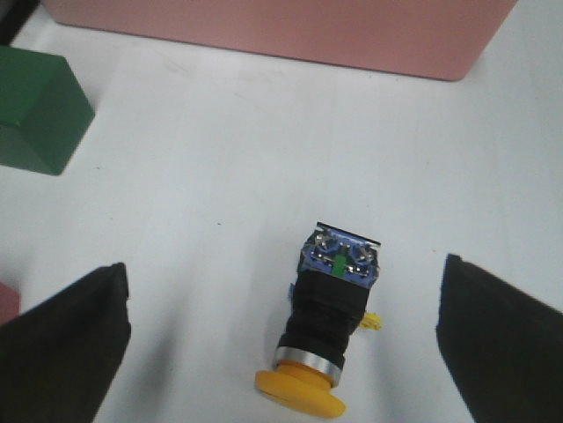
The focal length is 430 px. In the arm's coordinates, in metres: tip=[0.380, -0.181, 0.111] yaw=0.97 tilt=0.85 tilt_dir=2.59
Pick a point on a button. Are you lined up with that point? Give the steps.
Button: pixel (326, 330)
Going straight down, the gripper lands at: (282, 355)
Gap right in the picture ~ 0.018 m
Gap up in the picture ~ 0.010 m
Picture right, in the arm's axes = (cos(yaw), sin(yaw)) = (cos(0.97), sin(0.97)) = (0.565, 0.825)
Picture up, in the arm's axes = (-sin(yaw), cos(yaw)) = (-0.825, 0.565)
Move = gap right * picture right + gap up * picture up = 0.018 * (0.565, 0.825) + 0.010 * (-0.825, 0.565) = (0.002, 0.020) m
Goal = tip + move = (0.380, -0.181) + (0.002, 0.020) = (0.382, -0.161) m
Length of the move = sqrt(0.002**2 + 0.020**2) = 0.02010 m
Lined up (within 0.02 m)? 0.02010 >= 0.02, so no
